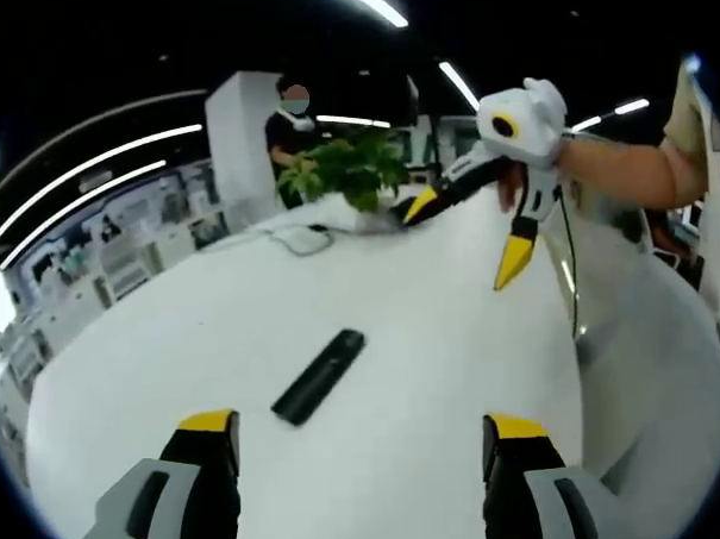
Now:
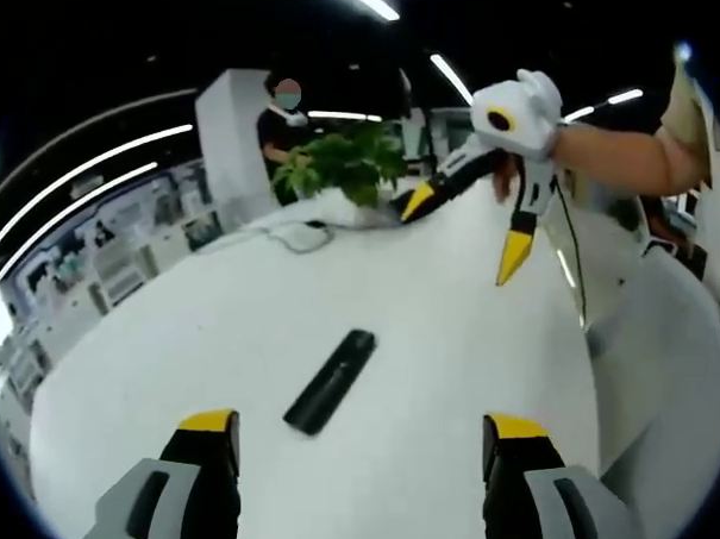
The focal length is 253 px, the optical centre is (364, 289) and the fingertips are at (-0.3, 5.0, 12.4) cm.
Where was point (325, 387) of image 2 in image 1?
[314, 381]
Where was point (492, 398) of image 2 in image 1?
[485, 399]
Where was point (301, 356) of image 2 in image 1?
[294, 352]
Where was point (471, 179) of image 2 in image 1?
[476, 185]
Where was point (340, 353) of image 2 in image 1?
[331, 351]
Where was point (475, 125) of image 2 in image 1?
[481, 132]
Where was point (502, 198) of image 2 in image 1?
[507, 206]
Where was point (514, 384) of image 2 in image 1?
[506, 387]
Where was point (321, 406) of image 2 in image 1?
[309, 398]
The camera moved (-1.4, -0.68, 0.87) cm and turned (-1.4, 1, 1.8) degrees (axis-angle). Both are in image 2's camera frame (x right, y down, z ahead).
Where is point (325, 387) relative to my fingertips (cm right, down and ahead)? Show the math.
Same point in image 1: (314, 381)
Lens distortion: too large to triangulate
Depth ≈ 25.3 cm
Right of the camera ≈ -4.1 cm
Down from the camera ≈ 10.5 cm
Offset = (right, down, depth) − fingertips = (-4.1, 10.5, 25.3) − (-0.3, 5.0, 12.4) = (-3.8, 5.5, 12.9) cm
Between the fingers? no
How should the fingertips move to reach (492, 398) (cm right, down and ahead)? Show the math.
Same point in image 1: (485, 399)
Lens distortion: too large to triangulate
Depth ≈ 21.7 cm
Right of the camera ≈ 13.1 cm
Down from the camera ≈ 11.1 cm
Offset = (right, down, depth) − fingertips = (13.1, 11.1, 21.7) − (-0.3, 5.0, 12.4) = (13.4, 6.1, 9.3) cm
Between the fingers? no
